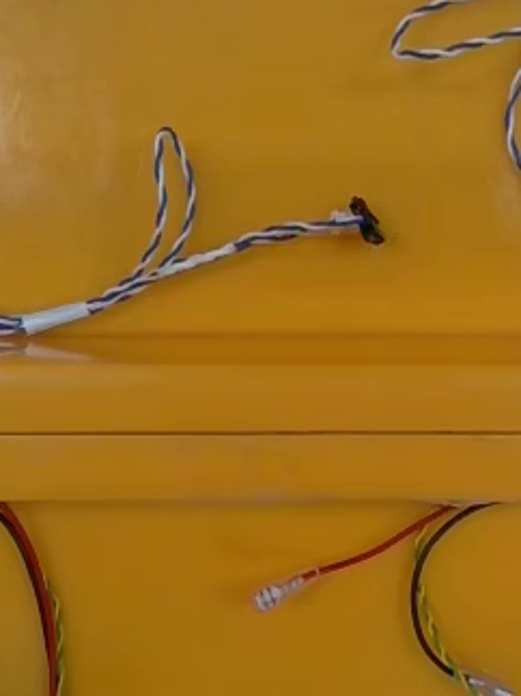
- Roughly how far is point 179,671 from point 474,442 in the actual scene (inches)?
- 5.1 in
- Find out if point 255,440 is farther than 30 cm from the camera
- No
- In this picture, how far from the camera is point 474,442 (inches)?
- 7.5 in
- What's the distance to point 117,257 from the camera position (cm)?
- 25.5 cm
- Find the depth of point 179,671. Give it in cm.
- 26.0 cm
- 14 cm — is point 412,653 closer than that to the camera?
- No
